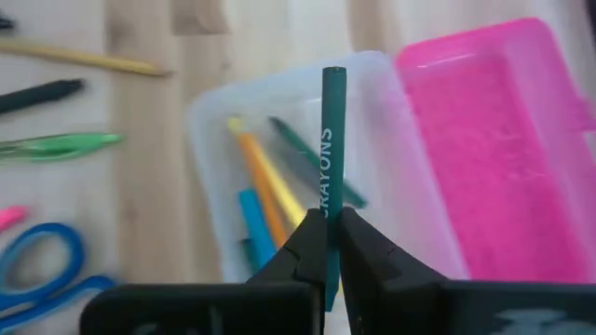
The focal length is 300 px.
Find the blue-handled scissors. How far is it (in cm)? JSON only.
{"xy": [48, 296], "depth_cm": 17.5}
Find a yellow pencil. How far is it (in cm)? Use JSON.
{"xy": [15, 46], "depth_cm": 19.3}
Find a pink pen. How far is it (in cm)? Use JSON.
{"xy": [15, 213], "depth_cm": 17.9}
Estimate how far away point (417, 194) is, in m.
0.202
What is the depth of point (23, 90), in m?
0.188
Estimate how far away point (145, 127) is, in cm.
20.1
